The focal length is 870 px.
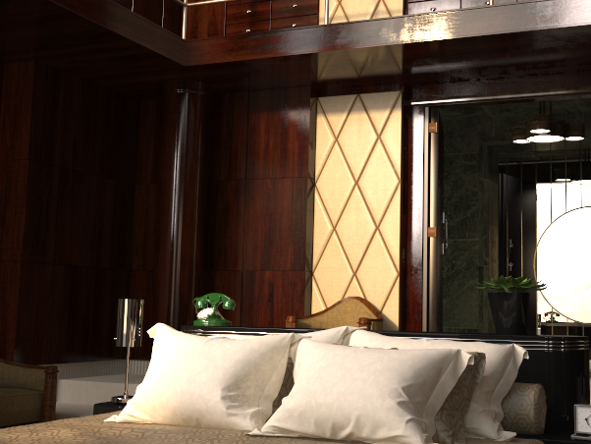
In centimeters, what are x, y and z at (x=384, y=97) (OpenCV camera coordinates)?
(57, -80, 557)

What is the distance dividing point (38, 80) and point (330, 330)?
319 cm

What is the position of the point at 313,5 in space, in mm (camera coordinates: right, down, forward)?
(125, -1486, 5945)

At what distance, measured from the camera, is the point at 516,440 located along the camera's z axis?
2.44 metres

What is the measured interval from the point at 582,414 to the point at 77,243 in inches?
153

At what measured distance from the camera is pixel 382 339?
9.32 ft

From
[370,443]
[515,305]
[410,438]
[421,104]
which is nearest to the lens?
[410,438]

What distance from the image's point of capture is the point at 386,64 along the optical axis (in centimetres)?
516

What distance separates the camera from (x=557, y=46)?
15.4 feet

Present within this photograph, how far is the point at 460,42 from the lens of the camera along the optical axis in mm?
4697

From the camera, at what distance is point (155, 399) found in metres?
2.58

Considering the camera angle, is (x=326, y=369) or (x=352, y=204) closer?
(x=326, y=369)

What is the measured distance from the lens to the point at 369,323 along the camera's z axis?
197 inches

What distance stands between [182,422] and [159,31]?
123 inches

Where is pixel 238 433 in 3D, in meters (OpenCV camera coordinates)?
(-0.16, 0.58, 2.42)

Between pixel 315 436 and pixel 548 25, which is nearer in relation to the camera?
pixel 315 436

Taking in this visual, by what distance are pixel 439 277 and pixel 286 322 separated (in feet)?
3.46

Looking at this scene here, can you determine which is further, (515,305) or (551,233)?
(551,233)

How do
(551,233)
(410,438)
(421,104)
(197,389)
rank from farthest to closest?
(551,233), (421,104), (197,389), (410,438)

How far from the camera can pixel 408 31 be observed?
475 cm

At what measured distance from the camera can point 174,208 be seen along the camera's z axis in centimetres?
563

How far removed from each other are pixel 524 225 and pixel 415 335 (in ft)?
13.9

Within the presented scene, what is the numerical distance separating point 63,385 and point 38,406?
960 mm
